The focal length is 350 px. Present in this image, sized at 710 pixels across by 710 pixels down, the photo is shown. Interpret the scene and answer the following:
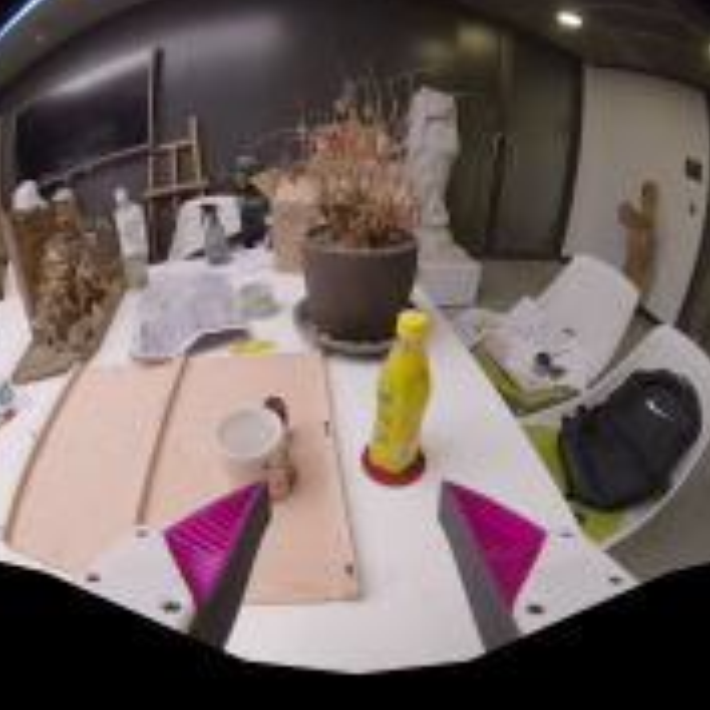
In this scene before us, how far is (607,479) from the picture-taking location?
0.66 m

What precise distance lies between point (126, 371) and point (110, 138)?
93.73 inches

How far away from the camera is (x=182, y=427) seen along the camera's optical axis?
505 millimetres

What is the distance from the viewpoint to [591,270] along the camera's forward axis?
111.6 centimetres

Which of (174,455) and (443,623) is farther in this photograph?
(174,455)

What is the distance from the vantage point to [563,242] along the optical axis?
349.4 cm

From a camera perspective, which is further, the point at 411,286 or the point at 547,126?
the point at 547,126

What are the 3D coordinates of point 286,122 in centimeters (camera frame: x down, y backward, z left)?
(-171.2, -213.4, 50.5)

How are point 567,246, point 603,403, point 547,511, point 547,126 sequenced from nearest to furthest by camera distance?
point 547,511, point 603,403, point 547,126, point 567,246

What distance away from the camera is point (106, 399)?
541 mm

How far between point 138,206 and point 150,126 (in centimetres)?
62.6

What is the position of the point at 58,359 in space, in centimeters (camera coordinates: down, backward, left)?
(0.9, -58.2, 68.3)

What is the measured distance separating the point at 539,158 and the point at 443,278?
208.2 centimetres

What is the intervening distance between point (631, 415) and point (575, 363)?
459mm

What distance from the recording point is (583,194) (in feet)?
9.93

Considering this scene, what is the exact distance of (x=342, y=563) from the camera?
34.1 centimetres

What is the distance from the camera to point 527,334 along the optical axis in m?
1.28

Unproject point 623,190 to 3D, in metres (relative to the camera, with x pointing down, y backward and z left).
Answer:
(-1.702, -2.471, -2.767)

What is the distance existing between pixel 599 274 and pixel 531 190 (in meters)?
2.61

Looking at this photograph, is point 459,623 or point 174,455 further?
point 174,455

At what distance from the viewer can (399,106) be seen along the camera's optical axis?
2273 millimetres

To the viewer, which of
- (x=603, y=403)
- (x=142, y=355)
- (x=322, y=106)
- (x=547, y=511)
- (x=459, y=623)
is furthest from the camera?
(x=322, y=106)

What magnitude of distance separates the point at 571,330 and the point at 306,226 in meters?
1.10
